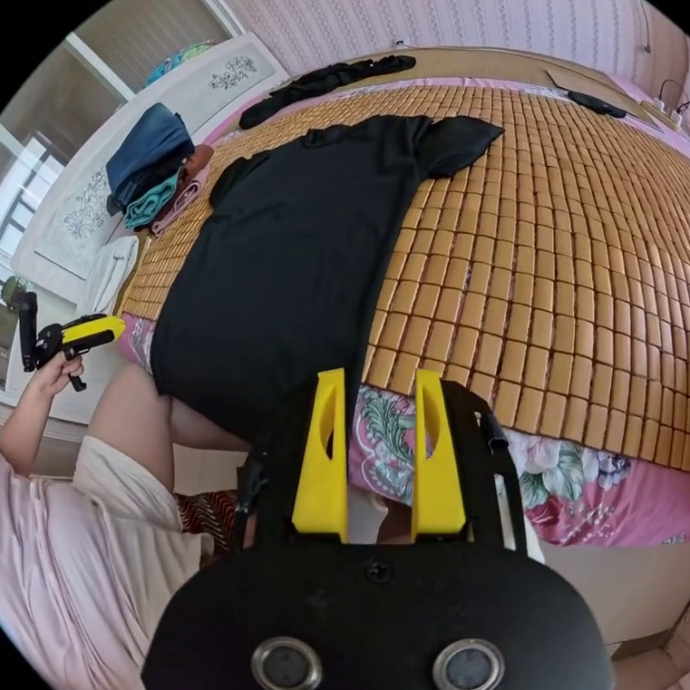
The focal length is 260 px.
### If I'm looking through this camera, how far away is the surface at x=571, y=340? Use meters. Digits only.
0.177

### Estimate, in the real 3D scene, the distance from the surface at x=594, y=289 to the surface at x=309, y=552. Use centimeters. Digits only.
31.3

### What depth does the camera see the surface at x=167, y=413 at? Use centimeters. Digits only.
46.2

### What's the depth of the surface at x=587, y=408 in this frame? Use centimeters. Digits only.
15.4

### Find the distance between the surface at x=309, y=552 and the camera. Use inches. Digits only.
1.7

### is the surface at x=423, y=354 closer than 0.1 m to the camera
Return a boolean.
false

